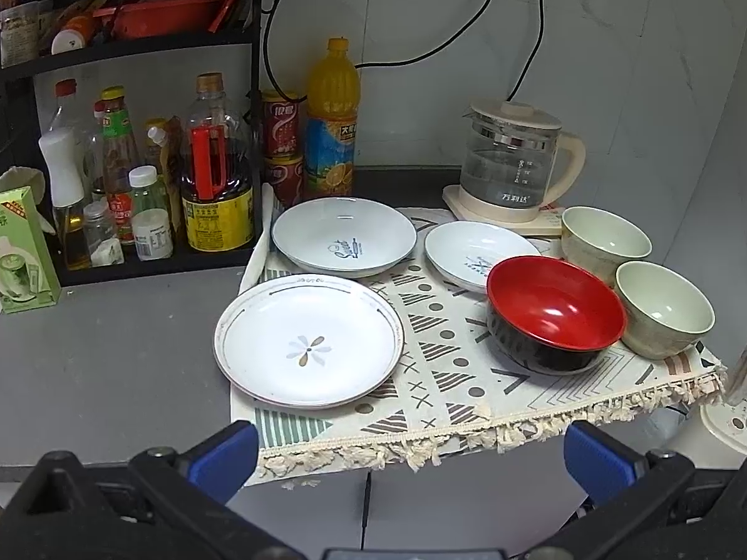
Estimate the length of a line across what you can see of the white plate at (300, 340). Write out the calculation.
Physical span ~ 19.6 cm
Edge pixels: (215, 331), (401, 352)
Apparent span = sqrt((401 - 215)**2 + (352 - 331)**2) = 187 px
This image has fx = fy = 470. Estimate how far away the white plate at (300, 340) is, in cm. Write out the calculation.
Distance = focal length * physical span / apparent span = 470 * 19.6 / 187 = 49.3 cm
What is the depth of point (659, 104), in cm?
88.0
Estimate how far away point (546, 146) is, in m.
0.659
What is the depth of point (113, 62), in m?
0.513
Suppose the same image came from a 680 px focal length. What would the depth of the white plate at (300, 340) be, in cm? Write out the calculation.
Distance = focal length * physical span / apparent span = 680 * 19.6 / 187 = 71.3 cm
